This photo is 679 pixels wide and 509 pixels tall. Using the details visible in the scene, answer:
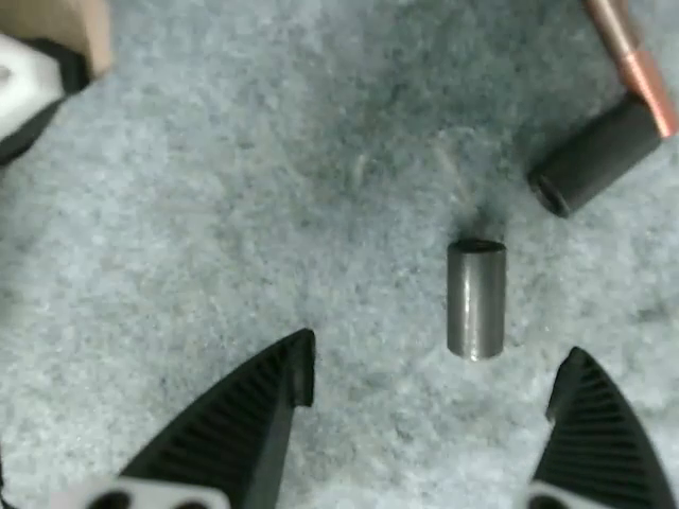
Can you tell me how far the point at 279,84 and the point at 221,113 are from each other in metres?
0.019

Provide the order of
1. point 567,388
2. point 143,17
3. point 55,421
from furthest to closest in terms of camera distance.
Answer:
point 55,421 → point 143,17 → point 567,388

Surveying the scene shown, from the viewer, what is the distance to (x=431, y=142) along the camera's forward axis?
0.473 ft

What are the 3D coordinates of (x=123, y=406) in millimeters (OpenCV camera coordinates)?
(-74, 49, 155)

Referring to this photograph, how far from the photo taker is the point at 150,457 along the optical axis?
8.0 cm

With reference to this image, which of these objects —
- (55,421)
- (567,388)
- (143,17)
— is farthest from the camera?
(55,421)

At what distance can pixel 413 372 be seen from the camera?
0.161m

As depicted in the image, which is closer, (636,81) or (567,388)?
(567,388)

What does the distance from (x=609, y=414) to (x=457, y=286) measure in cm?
5.9

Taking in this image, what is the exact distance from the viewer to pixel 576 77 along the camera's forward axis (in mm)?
143

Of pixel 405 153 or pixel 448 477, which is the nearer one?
pixel 405 153

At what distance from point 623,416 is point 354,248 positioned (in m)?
0.084

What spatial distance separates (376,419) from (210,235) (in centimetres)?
8.2

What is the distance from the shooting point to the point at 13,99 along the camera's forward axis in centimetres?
11.3

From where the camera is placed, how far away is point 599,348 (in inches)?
6.47

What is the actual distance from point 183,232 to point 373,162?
0.201ft

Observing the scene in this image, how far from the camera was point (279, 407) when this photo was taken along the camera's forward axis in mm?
102

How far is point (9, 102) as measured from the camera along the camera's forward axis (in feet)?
0.371

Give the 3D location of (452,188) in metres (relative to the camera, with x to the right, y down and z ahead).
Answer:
(0.030, -0.021, 0.148)

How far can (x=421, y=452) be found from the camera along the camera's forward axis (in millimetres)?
167

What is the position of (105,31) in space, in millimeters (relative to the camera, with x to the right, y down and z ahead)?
(-66, -60, 128)

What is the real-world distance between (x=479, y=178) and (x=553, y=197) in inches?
0.88

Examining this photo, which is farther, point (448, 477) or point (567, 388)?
point (448, 477)
